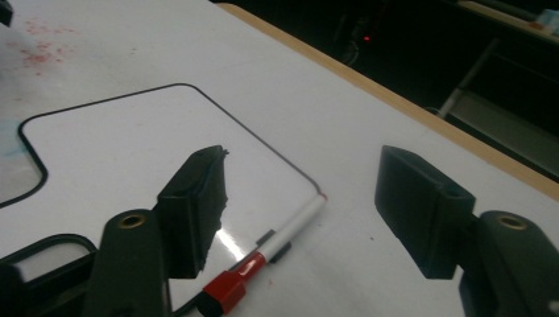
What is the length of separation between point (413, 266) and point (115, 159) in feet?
0.79

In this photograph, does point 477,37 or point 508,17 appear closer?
point 508,17

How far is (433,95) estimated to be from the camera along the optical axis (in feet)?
5.20

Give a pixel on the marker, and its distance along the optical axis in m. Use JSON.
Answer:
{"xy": [264, 254], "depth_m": 0.181}

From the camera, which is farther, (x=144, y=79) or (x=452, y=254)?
(x=144, y=79)

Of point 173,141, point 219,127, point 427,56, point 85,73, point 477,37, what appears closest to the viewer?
point 173,141

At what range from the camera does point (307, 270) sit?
19.2 centimetres

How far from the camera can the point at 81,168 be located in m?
0.21

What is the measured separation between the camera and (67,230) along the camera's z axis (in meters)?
0.17

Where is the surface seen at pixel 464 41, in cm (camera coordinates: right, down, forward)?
(91.4, -57.3, 139.9)

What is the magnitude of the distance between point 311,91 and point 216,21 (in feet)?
0.78

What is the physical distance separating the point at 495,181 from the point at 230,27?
447mm

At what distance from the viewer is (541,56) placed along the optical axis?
1.20 meters

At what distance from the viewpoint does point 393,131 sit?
35.5 centimetres

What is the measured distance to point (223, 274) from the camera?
0.17 m

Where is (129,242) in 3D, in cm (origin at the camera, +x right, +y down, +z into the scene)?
(-3.2, 1.8, 6.0)

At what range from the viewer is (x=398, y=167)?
3.59 inches

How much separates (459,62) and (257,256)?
1651 mm
